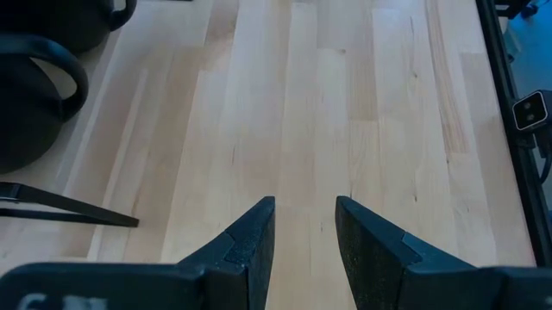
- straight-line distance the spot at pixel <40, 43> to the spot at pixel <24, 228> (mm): 297
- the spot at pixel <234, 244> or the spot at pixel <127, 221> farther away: spot at pixel <127, 221>
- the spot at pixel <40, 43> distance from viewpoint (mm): 180
